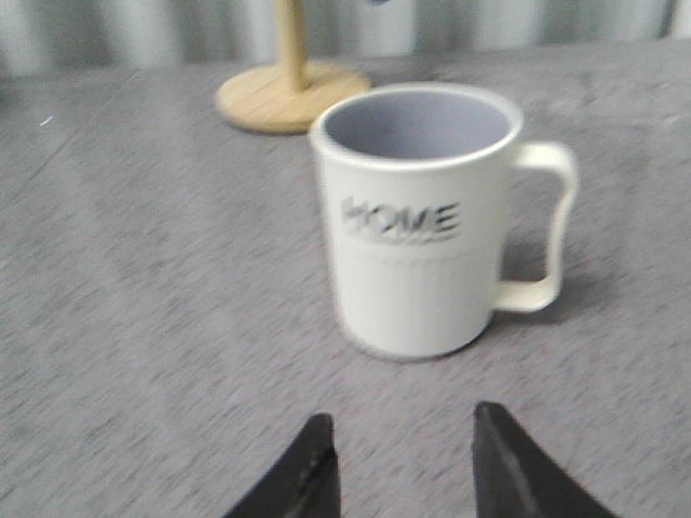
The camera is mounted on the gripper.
the cup est. width (mm) ... 104
lens-to-cup distance (mm) ... 231
